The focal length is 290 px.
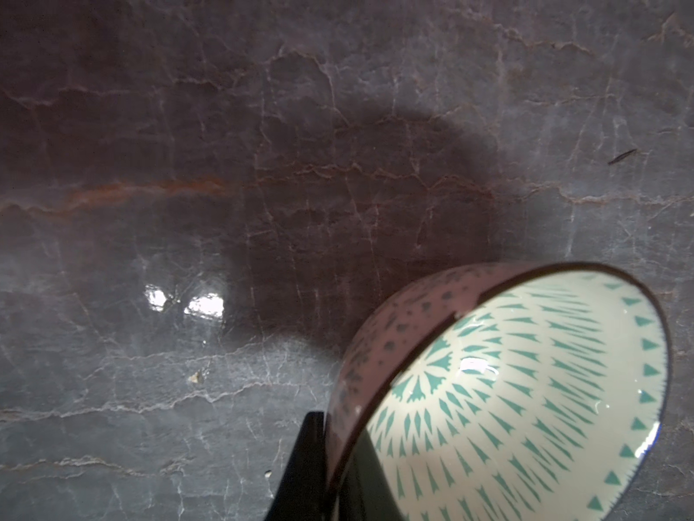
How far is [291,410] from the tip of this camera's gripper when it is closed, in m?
0.05

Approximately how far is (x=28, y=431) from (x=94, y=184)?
10.2 centimetres

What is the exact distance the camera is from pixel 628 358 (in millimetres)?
98

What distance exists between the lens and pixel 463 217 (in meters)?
0.13

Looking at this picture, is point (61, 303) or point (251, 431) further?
point (251, 431)

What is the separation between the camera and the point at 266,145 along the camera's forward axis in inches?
4.18

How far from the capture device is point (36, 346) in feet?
0.35

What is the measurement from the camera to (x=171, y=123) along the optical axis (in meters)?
0.10

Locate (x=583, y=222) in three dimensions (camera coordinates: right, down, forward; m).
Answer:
(0.113, -0.017, 0.147)

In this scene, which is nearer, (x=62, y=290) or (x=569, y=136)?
(x=62, y=290)

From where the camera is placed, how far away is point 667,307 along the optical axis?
17.6 cm

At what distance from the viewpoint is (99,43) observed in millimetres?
88

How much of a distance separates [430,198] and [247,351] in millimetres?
100

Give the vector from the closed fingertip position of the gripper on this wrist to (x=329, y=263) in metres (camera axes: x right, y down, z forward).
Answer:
(-0.003, -0.049, 0.028)

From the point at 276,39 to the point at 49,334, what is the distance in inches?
5.21

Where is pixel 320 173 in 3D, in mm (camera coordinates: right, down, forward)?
(-11, -31, 113)

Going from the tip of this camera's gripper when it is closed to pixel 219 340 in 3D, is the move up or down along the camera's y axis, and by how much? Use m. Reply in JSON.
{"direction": "up", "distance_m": 0.018}

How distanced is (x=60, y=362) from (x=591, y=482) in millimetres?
202

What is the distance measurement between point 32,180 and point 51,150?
0.039 feet

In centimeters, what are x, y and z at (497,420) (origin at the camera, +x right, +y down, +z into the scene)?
(6.4, 6.4, 12.9)

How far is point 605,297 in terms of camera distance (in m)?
0.09

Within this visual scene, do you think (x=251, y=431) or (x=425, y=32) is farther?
(x=251, y=431)

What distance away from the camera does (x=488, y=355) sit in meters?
0.13

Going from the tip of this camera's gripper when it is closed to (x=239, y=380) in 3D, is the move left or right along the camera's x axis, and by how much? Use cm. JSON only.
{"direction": "left", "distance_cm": 4.3}

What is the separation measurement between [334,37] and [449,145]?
2.28 inches
